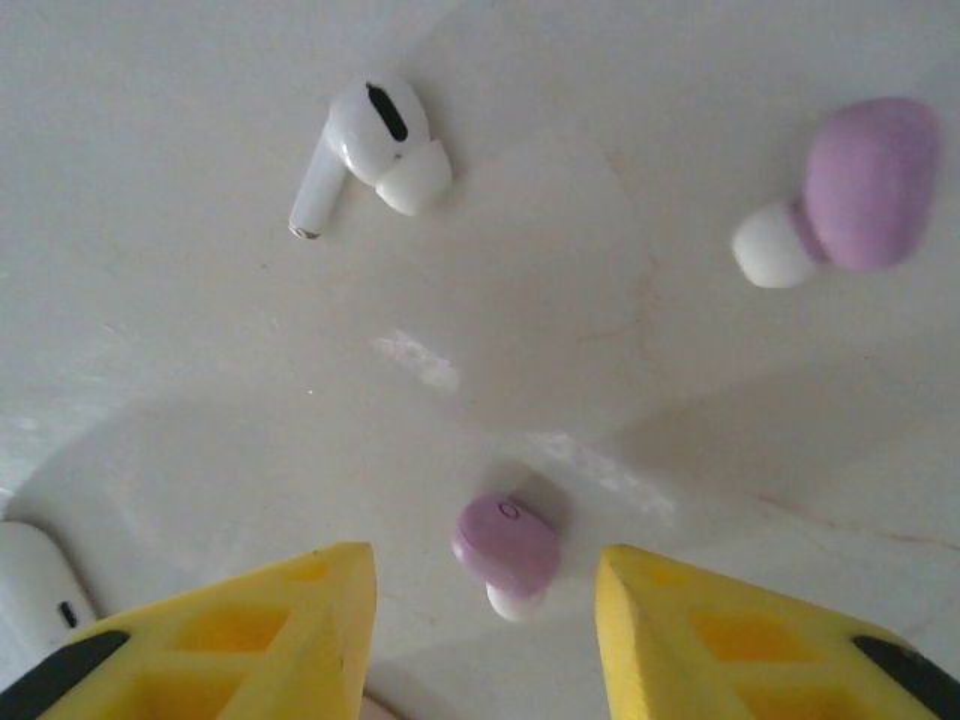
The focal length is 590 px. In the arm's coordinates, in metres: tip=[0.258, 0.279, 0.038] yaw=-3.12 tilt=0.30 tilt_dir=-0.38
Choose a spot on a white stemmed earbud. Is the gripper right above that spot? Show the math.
White stemmed earbud: pixel (375, 135)
Where the gripper would land: (520, 487)
Error right in the image ≈ -0.021 m
Error up in the image ≈ 0.065 m
Image right, in the arm's axes = (cos(yaw), sin(yaw)) = (cos(-3.12), sin(-3.12)) = (-1.000, -0.022)
Image up, in the arm's axes = (-sin(yaw), cos(yaw)) = (0.022, -1.000)
Move = error right × image right + error up × image up = -0.021 × (-1.000, -0.022) + 0.065 × (0.022, -1.000) = (0.022, -0.065) m
New position = tip + move = (0.258, 0.279) + (0.022, -0.065) = (0.280, 0.214) m
Length of the move = √(0.022² + (-0.065)²) = 0.069 m
Lined up (within 0.02 m)? 0.069 ≥ 0.02, so no
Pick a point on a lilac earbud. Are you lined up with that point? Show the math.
Lilac earbud: pixel (861, 213)
Where the gripper would land: (520, 487)
Error right in the image ≈ 0.045 m
Error up in the image ≈ 0.056 m
Image right, in the arm's axes = (cos(yaw), sin(yaw)) = (cos(-3.12), sin(-3.12)) = (-1.000, -0.022)
Image up, in the arm's axes = (-sin(yaw), cos(yaw)) = (0.022, -1.000)
Move = error right × image right + error up × image up = 0.045 × (-1.000, -0.022) + 0.056 × (0.022, -1.000) = (-0.044, -0.057) m
New position = tip + move = (0.258, 0.279) + (-0.044, -0.057) = (0.214, 0.222) m
Length of the move = √((-0.044)² + (-0.057)²) = 0.072 m
Lined up (within 0.02 m)? 0.072 ≥ 0.02, so no
